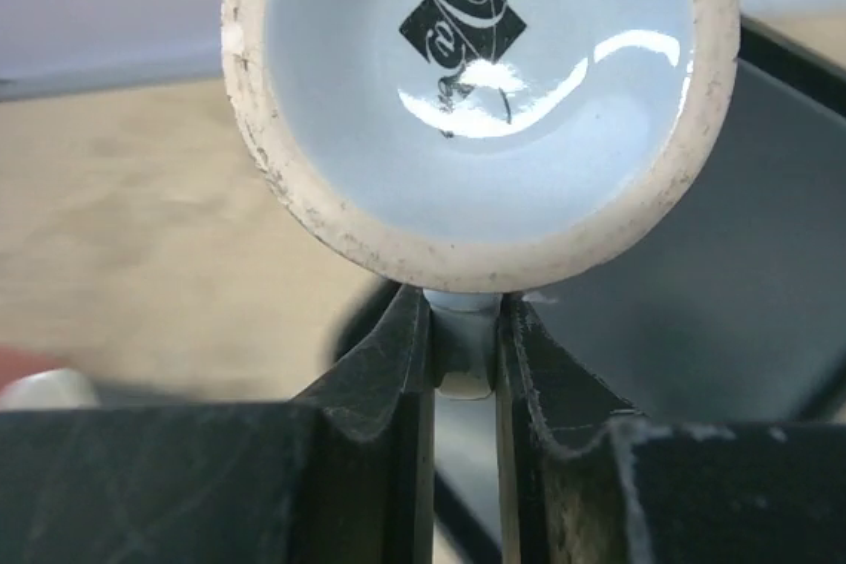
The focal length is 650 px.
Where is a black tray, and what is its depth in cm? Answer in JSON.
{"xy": [738, 319], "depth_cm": 35.9}
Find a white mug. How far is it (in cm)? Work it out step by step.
Location: (481, 3)
Opposite edges: (224, 71), (733, 71)
Span in pixels = 733 - 224 = 509 px
True span ≈ 7.0 cm
Distance = focal length * true span / span in pixels = 650 * 7.0 / 509 = 8.9 cm
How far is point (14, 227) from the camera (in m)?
0.619
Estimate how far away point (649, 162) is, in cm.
8.9
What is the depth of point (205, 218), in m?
0.531
